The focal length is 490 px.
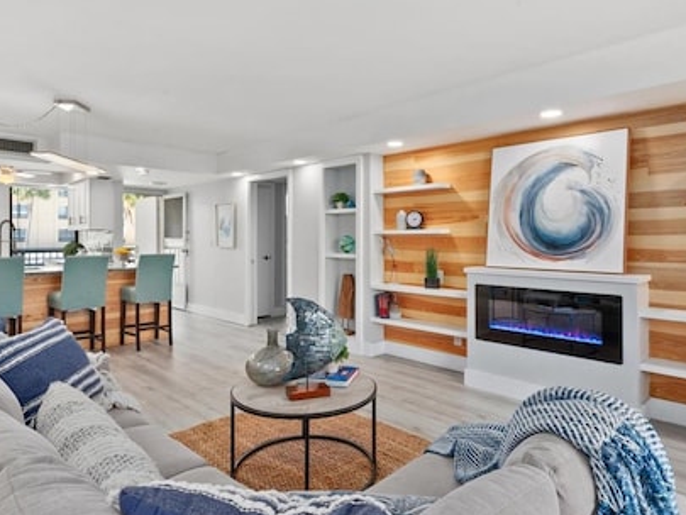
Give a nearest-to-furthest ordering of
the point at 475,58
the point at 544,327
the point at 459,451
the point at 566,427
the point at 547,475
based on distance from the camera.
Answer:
the point at 547,475, the point at 566,427, the point at 459,451, the point at 475,58, the point at 544,327

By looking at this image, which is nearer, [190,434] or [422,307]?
[190,434]

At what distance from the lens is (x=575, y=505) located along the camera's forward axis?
3.48 ft

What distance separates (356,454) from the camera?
290 cm

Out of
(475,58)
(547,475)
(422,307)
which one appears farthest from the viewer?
(422,307)

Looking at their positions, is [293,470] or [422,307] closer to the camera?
[293,470]

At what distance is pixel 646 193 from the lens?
3.47 metres

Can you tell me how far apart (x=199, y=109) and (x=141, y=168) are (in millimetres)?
2081

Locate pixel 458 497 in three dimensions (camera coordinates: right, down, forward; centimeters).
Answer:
(20, 42, 89)

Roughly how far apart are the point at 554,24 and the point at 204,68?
2.32 metres

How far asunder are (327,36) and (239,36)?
0.53 meters

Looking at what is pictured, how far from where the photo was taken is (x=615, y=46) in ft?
9.81

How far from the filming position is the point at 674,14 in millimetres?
2568

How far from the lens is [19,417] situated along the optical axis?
1603mm

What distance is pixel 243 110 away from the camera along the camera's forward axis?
181 inches

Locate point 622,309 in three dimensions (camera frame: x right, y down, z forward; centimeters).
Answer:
(194, 35, 339)

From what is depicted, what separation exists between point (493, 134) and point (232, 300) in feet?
15.0

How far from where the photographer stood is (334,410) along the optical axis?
226cm

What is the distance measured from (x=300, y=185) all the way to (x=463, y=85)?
8.95 feet

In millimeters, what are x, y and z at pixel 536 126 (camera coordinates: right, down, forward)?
(1570, -1072, 3906)

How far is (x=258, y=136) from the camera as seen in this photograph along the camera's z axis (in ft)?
18.9

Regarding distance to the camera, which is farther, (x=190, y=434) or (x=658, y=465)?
(x=190, y=434)

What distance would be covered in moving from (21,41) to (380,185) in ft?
10.9
